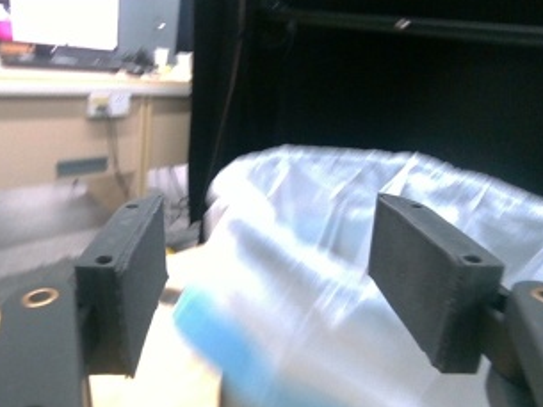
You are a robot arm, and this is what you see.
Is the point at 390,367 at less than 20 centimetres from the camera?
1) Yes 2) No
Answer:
1) Yes
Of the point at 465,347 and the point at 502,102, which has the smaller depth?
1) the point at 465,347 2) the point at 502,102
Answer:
1) the point at 465,347
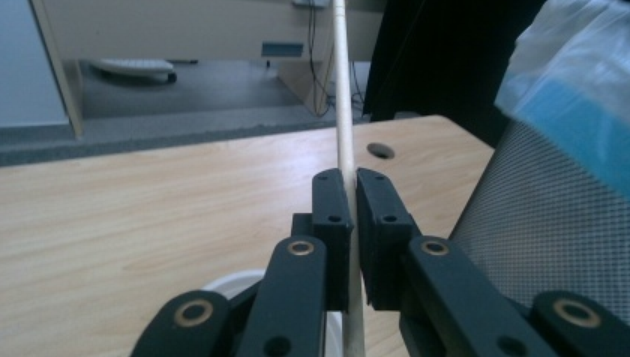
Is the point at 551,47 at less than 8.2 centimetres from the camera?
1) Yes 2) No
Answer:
2) No
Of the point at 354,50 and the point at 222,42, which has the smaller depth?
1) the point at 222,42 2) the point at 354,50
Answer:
1) the point at 222,42
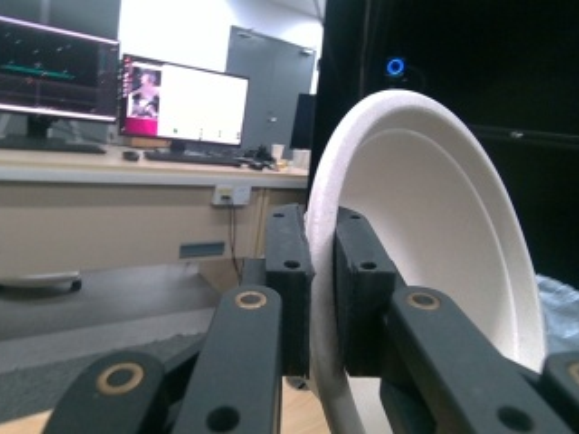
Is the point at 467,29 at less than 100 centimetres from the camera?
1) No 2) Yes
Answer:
1) No
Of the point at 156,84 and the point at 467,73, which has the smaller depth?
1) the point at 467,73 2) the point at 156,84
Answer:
1) the point at 467,73
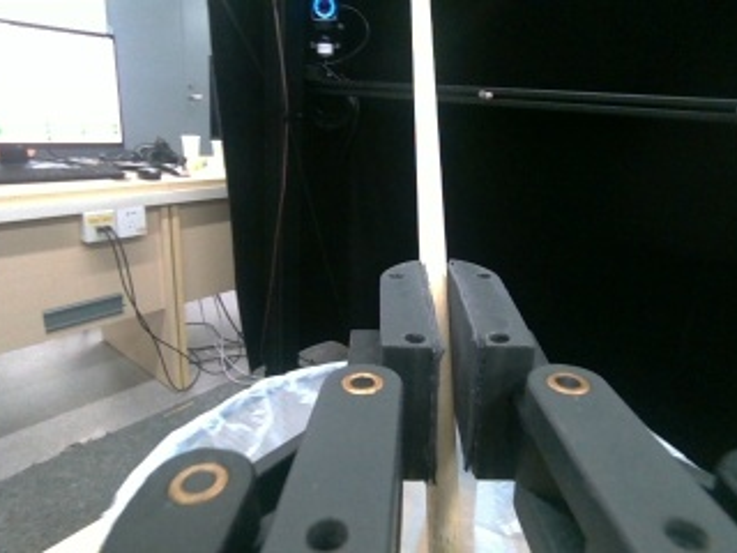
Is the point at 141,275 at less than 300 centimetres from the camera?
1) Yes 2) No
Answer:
1) Yes
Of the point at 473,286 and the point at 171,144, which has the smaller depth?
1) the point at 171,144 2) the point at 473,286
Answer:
2) the point at 473,286
